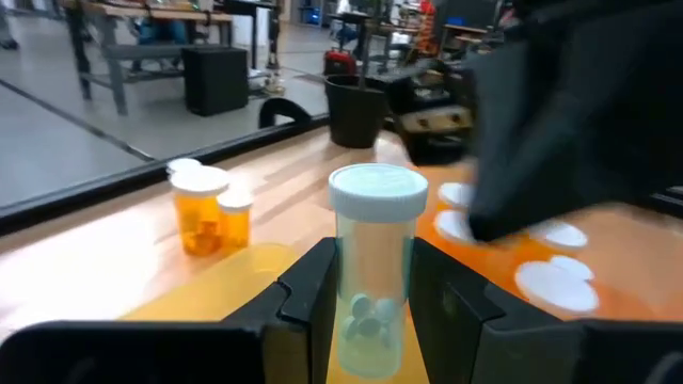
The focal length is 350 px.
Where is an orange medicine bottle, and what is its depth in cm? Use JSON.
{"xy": [236, 201], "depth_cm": 27.2}
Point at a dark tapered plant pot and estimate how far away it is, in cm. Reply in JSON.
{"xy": [359, 110], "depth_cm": 54.4}
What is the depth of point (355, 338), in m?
0.099
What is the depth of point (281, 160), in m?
0.505
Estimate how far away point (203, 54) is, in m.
2.938
